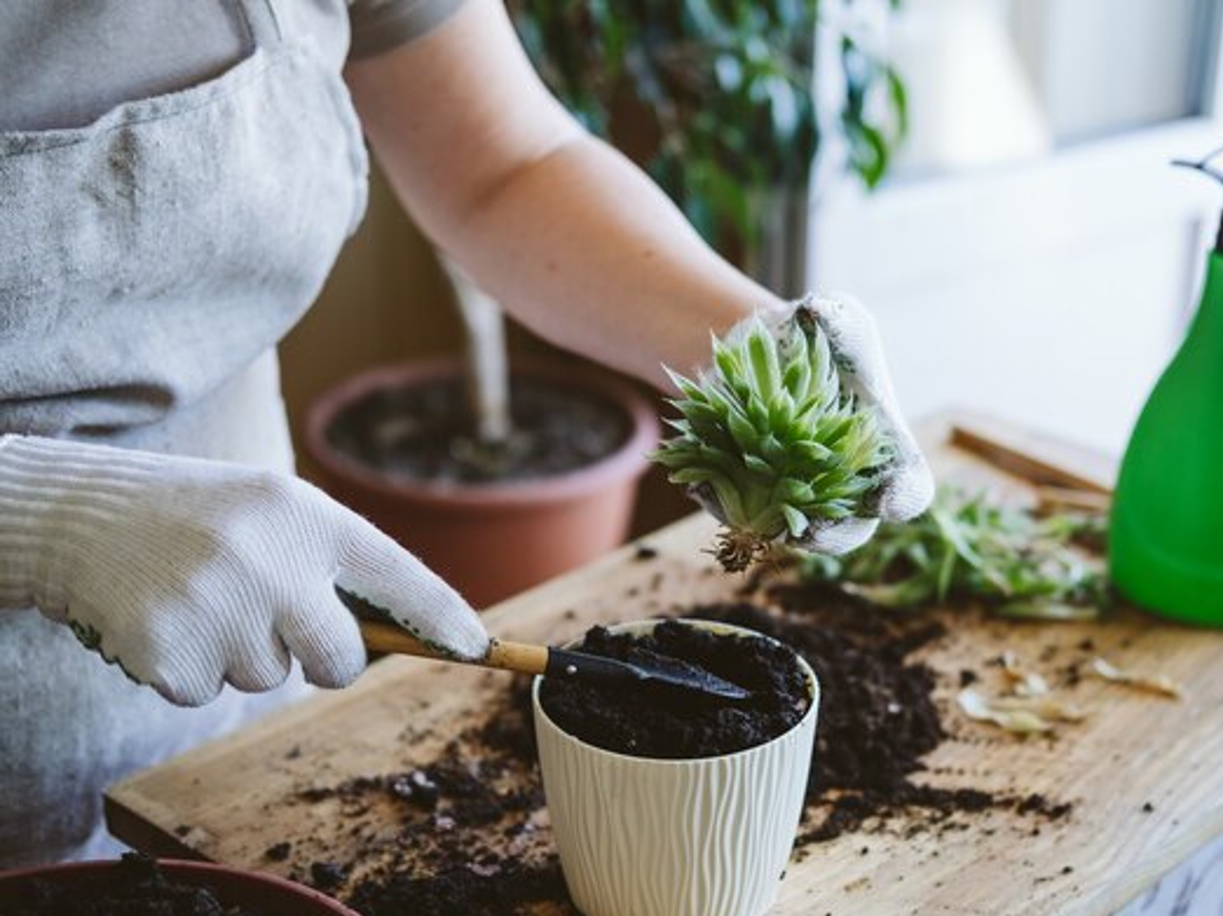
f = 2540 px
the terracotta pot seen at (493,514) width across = 25.4 cm
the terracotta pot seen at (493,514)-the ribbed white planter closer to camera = the ribbed white planter
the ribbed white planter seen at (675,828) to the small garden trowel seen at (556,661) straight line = 8.8 cm
